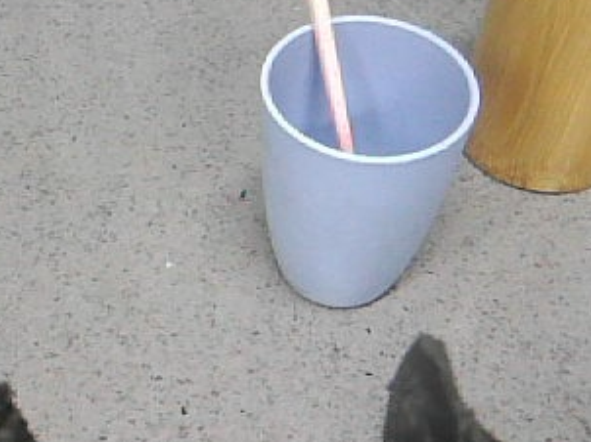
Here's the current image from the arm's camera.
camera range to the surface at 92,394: 376 mm
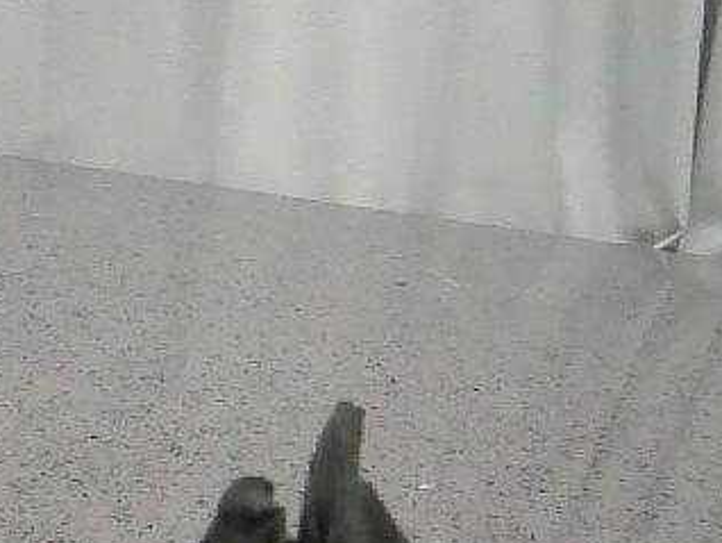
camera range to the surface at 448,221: 801 mm
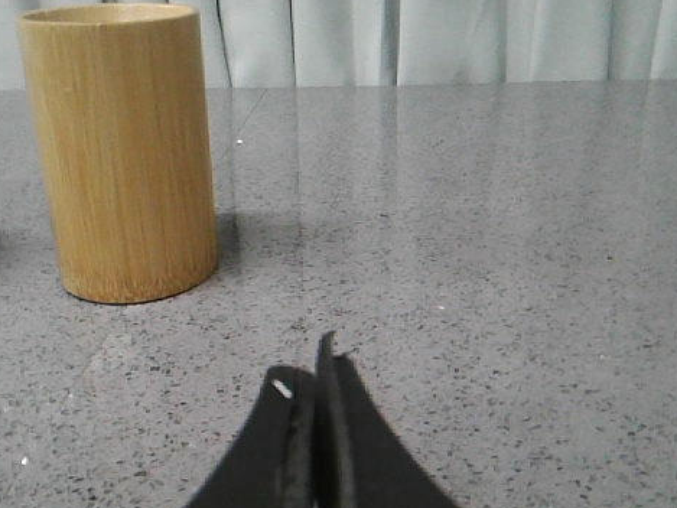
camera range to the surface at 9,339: 313 mm
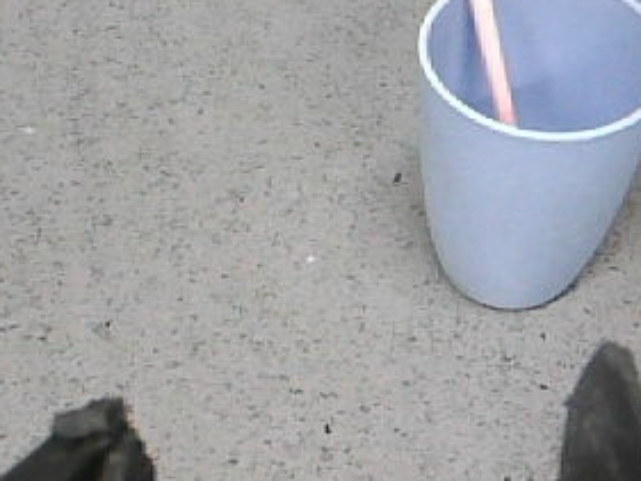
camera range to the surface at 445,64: 361 mm
